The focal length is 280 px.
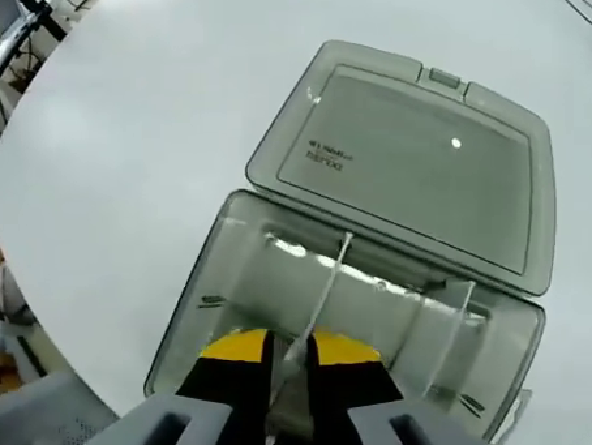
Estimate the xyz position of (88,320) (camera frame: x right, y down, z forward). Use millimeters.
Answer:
(-166, 81, 165)

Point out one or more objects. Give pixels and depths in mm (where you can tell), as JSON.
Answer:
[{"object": "lid", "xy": [420, 163], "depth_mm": 128}, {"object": "thin clear divider", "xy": [322, 281]}]

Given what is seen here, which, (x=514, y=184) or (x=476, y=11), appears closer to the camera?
(x=514, y=184)

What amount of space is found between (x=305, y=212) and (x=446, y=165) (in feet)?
0.257

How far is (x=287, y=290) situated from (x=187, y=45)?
250 mm

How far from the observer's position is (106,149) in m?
0.203

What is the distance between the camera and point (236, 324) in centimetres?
14.8

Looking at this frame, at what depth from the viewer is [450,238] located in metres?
0.113

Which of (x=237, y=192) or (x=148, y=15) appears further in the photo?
(x=148, y=15)

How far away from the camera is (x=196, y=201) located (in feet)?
0.565

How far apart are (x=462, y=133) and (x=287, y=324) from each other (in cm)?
14.4

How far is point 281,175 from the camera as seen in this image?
5.19 inches

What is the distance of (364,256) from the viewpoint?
137 mm

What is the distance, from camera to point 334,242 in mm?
138

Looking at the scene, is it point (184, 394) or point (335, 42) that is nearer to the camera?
point (184, 394)

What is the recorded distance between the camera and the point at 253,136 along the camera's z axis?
0.583ft

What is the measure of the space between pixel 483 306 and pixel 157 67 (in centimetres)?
33.3

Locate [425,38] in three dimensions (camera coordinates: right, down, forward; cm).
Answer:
(11.4, -15.7, 18.0)
